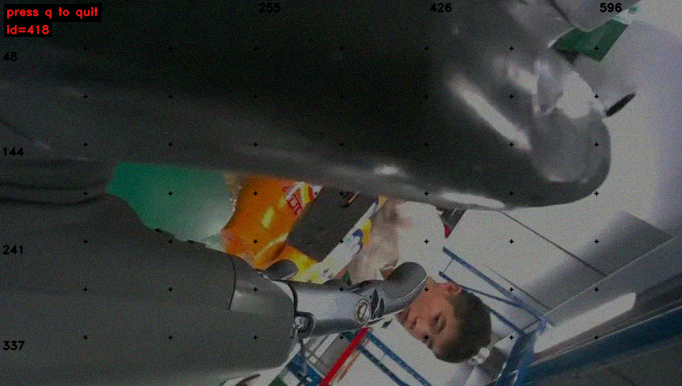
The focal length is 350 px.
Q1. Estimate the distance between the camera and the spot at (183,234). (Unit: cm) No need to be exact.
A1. 40 centimetres.

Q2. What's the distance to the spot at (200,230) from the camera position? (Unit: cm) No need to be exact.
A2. 42 centimetres.

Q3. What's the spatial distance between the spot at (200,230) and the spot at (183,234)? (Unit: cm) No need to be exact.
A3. 2 centimetres.

